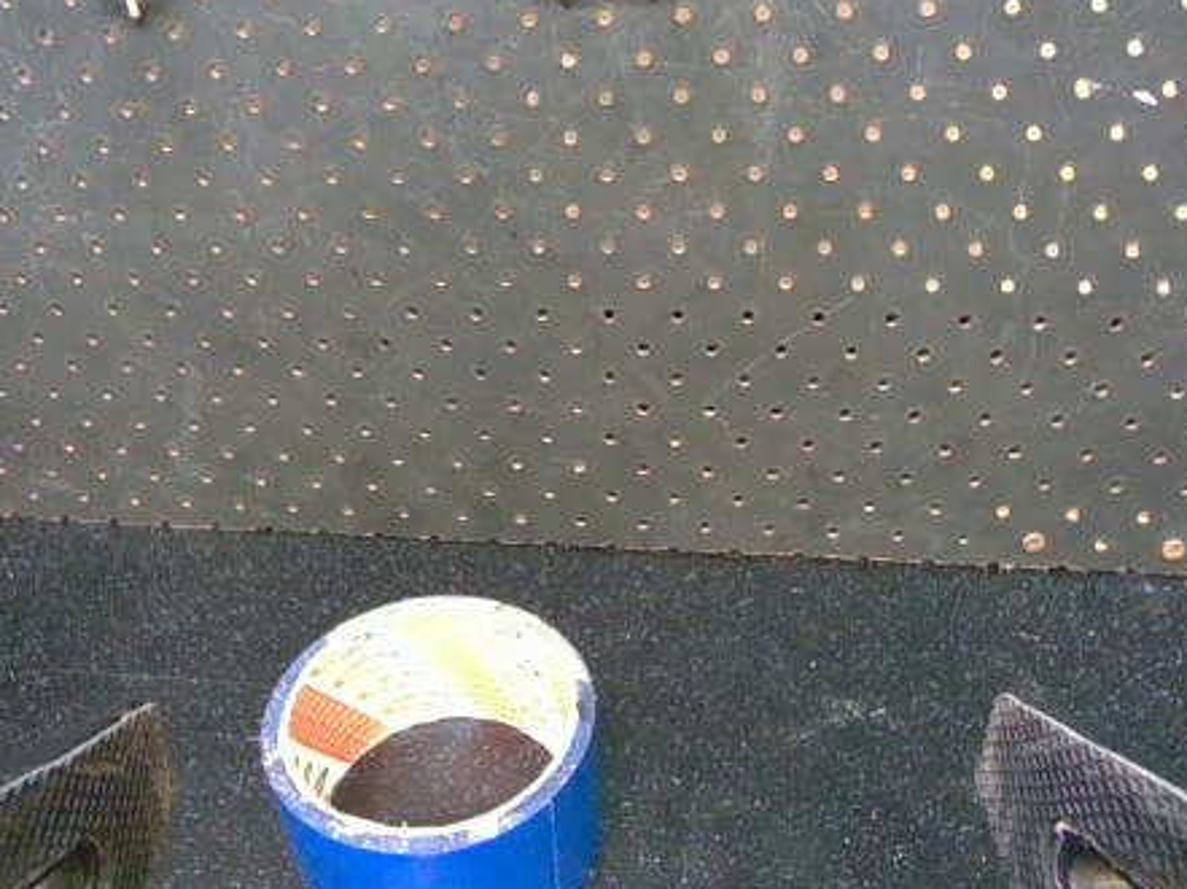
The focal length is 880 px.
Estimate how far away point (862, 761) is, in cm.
27.7
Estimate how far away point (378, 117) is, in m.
0.312
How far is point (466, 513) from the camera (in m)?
0.379
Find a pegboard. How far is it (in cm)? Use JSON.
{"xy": [835, 254], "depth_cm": 30.8}
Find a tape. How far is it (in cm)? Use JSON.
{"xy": [448, 658], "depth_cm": 28.2}
